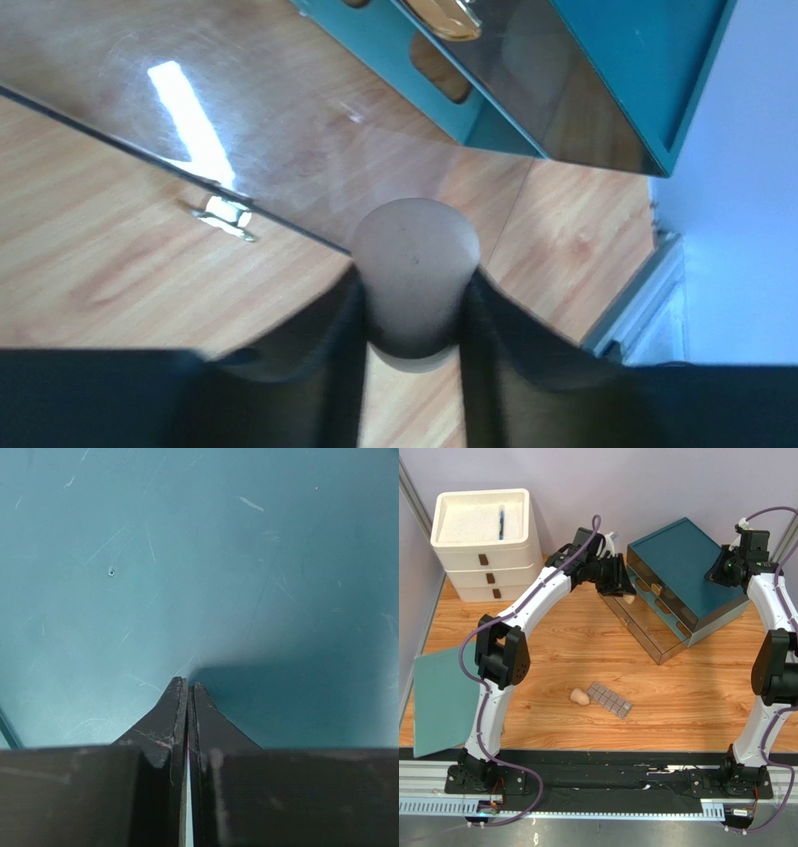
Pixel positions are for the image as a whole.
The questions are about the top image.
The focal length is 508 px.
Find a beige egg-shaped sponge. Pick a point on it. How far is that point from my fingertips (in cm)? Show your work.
Where the fingertips would meet: at (414, 261), depth ≈ 14.9 cm
Beige egg-shaped sponge: at (415, 268), depth ≈ 11.9 cm
Forward = object depth - fingertip depth = 11.9 - 14.9 = -3.0 cm
Right of the fingertips ≈ 0.0 cm
Down from the fingertips ≈ -0.2 cm
Straight-line distance = √(forward² + right² + down²) = √((-3.0)² + 0.0² + (-0.2)²) = 3.0 cm
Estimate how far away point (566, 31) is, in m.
0.196
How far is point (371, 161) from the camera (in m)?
0.341
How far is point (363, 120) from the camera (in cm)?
33.2
